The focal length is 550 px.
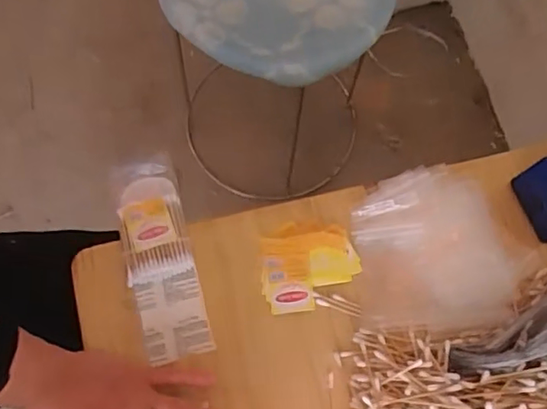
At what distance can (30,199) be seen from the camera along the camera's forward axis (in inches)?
44.29

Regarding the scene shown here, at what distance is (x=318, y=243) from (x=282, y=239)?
0.034 m

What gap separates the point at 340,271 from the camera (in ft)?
1.645

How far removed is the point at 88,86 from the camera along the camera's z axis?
3.625 feet

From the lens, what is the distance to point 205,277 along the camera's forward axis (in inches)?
20.42

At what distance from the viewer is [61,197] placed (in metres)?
1.129

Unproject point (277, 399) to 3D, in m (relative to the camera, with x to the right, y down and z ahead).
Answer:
(0.004, 0.170, 0.478)

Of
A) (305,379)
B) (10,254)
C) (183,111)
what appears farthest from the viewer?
(183,111)

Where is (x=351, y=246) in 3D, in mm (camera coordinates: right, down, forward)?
(73, 39, 518)

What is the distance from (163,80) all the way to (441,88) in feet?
1.827

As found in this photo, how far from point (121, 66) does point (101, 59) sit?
0.048 meters

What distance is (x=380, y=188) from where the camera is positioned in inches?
20.71

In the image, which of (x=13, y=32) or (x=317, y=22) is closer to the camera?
(x=317, y=22)

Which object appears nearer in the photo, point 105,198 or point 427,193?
point 427,193

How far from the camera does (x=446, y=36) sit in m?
1.135

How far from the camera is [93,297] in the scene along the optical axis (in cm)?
49.7

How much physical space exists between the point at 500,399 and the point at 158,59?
0.887m

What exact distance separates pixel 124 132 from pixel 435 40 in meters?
0.667

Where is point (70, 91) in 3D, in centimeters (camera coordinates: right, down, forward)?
(-41.0, -22.9, 110.7)

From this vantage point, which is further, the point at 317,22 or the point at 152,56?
the point at 152,56

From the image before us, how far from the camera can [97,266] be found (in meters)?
0.505

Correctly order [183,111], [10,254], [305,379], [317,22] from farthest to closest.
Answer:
1. [183,111]
2. [317,22]
3. [10,254]
4. [305,379]

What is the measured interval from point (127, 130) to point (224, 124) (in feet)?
0.656
